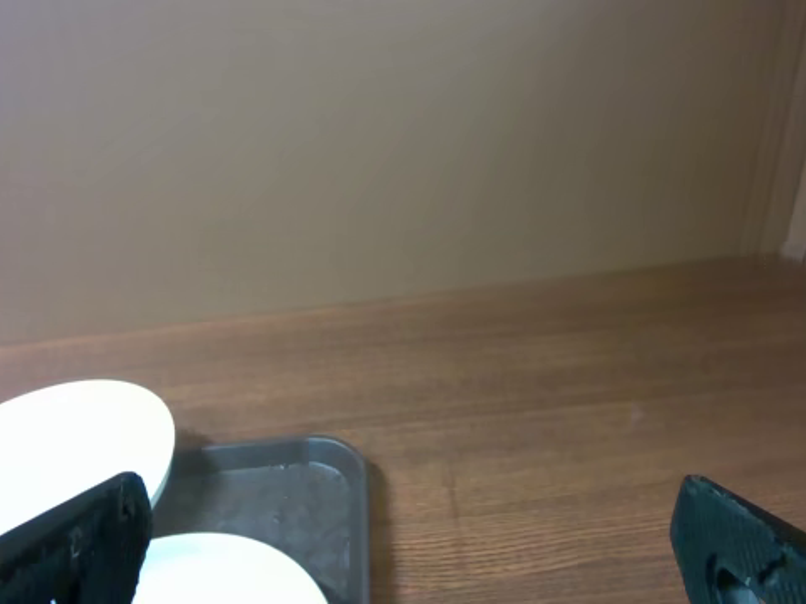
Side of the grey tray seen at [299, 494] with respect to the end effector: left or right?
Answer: left
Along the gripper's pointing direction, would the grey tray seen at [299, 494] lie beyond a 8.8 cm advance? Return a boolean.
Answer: true
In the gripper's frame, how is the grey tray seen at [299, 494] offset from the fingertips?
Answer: left 7.5 cm, then down 19.4 cm, then forward 20.1 cm
